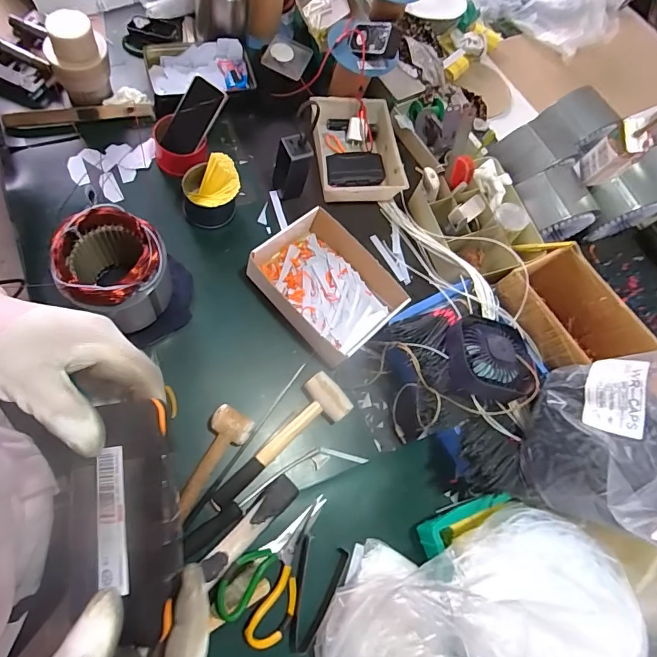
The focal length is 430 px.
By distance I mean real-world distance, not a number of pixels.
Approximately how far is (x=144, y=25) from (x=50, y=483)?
3.204 feet

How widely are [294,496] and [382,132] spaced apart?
0.77m

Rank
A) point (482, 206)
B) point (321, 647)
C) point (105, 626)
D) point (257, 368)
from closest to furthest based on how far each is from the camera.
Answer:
point (105, 626), point (321, 647), point (257, 368), point (482, 206)

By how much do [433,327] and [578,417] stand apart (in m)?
0.22

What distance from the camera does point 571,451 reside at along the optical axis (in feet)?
2.03

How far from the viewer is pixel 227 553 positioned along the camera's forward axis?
61.0cm

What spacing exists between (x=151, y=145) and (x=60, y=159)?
181mm

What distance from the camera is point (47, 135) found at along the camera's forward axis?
0.78 meters

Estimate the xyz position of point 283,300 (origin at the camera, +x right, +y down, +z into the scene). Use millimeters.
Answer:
(-80, -51, 734)

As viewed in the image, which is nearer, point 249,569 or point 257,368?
point 249,569

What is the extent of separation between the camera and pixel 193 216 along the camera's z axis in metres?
0.79

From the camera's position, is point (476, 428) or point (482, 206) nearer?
point (476, 428)

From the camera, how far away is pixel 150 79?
851 millimetres

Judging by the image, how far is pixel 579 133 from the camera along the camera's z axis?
3.082 feet

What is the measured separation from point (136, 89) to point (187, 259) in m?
0.43

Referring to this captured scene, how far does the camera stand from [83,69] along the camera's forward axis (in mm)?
735

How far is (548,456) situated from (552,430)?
38 mm

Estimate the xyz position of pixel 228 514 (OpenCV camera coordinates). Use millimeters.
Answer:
(-151, 271, 645)

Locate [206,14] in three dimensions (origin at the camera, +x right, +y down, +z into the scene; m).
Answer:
(-0.267, -0.688, 0.859)

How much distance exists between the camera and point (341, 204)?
3.011 feet

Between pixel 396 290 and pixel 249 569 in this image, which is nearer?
pixel 249 569

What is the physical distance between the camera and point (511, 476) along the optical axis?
2.220 ft

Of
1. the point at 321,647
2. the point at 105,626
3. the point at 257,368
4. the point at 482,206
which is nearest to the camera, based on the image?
the point at 105,626
